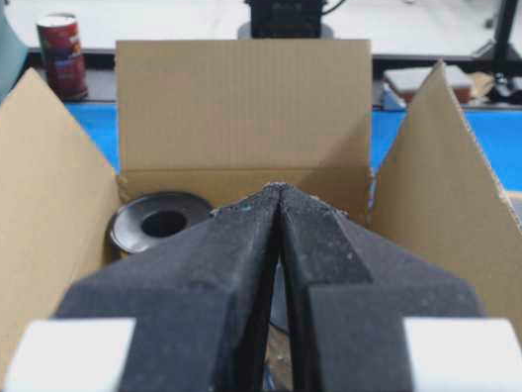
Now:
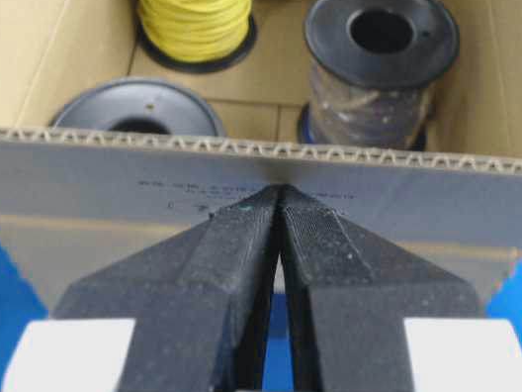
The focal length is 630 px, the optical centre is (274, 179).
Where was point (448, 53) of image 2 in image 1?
hidden
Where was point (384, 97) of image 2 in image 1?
hidden
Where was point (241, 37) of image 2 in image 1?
hidden
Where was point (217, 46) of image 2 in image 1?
hidden
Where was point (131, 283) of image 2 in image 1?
on the gripper
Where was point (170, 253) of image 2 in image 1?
on the gripper
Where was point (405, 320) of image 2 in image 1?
on the gripper
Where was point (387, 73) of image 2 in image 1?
hidden
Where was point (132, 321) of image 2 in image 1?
on the gripper
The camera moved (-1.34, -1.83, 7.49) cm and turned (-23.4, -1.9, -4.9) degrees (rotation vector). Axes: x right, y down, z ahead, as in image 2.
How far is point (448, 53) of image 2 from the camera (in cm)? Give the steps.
Match in image 1: hidden, so can't triangulate
Estimated depth ≈ 30.2 cm
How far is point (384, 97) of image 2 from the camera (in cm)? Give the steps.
Match in image 1: hidden, so can't triangulate
Estimated depth ≈ 28.7 cm
